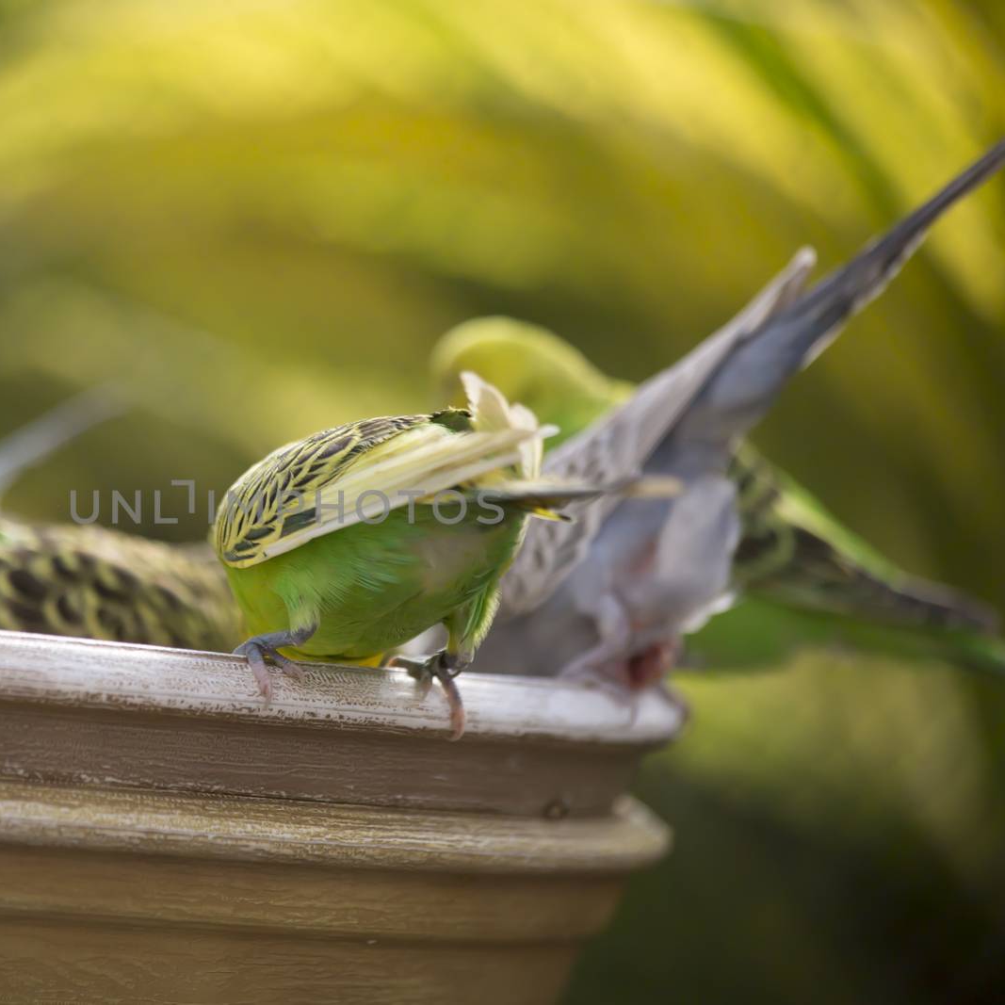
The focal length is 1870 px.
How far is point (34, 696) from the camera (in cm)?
36.9
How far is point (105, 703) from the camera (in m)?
0.371
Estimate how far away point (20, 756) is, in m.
0.376
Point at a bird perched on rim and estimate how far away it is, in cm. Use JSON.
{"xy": [386, 537], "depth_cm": 40.1}
